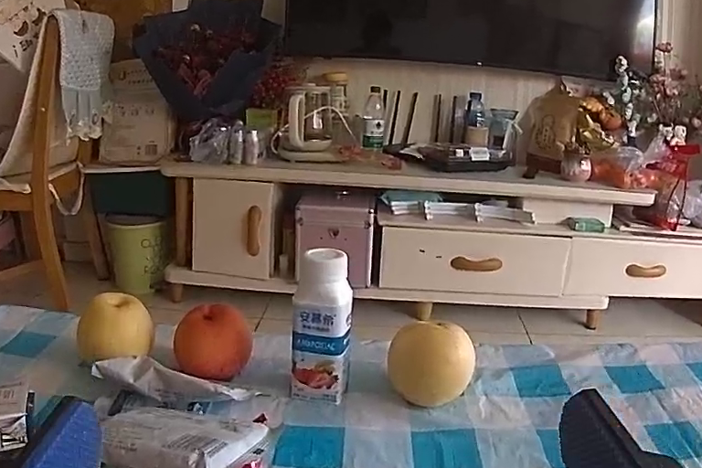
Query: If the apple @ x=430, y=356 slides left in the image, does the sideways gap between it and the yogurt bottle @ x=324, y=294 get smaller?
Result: yes
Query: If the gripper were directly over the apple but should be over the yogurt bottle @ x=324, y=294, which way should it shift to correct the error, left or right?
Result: left
